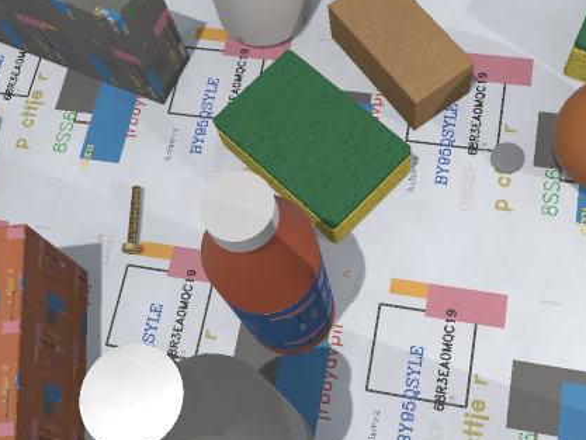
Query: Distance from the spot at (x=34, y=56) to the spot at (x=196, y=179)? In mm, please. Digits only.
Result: 158
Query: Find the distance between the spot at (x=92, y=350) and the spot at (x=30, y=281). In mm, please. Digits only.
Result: 82
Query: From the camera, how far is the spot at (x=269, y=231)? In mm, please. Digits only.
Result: 297
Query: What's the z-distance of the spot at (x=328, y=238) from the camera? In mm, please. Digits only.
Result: 462
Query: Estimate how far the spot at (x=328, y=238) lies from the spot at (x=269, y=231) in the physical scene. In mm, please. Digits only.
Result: 169
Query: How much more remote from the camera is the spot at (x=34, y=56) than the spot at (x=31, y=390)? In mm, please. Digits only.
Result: 162
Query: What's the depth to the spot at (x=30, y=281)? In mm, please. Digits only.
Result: 393
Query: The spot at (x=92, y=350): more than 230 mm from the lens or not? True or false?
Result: true
